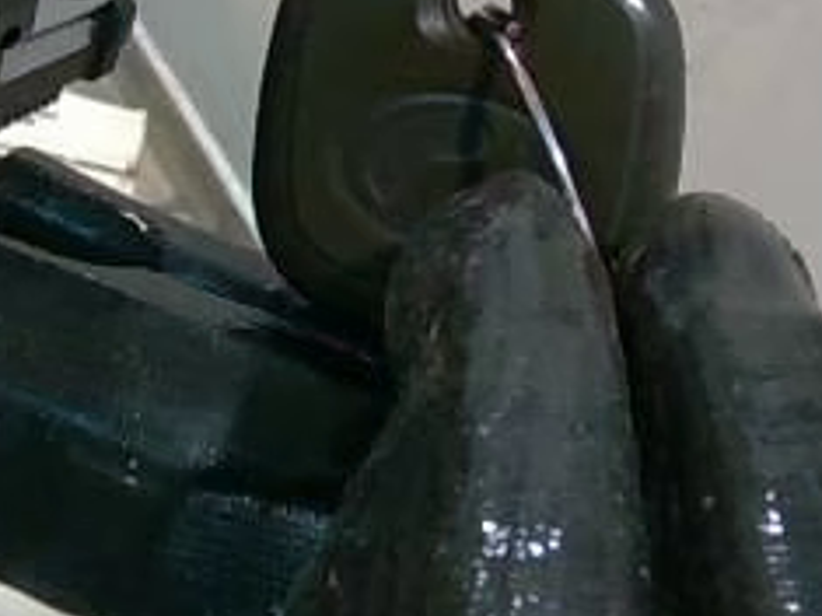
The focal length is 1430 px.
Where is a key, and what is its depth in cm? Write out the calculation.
Location: (449, 57)
Opposite edges: (259, 112), (681, 147)
Size in the image = sqrt((681 - 259)^2 + (147 - 112)^2) = 423 px
True size: about 3.5 cm
Depth = focal length * true size / size in the image = 1430 * 3.5 / 423 = 11.8 cm
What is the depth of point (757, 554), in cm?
6.3
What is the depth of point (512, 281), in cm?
8.2
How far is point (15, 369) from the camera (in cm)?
11.1
